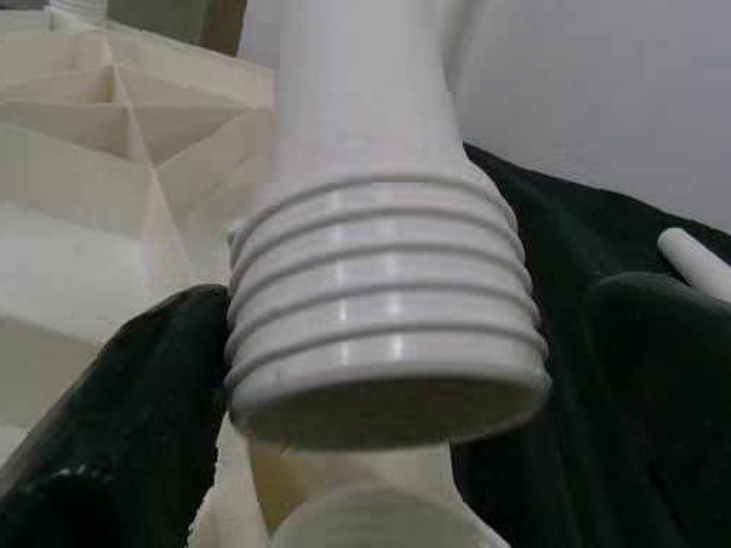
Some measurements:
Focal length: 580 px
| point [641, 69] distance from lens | 0.509 m |
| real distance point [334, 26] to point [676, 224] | 0.511 m |
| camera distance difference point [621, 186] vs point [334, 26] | 0.442 m |
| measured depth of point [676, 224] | 0.520 m |
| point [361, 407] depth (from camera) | 0.071 m |
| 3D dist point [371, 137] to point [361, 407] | 0.036 m |
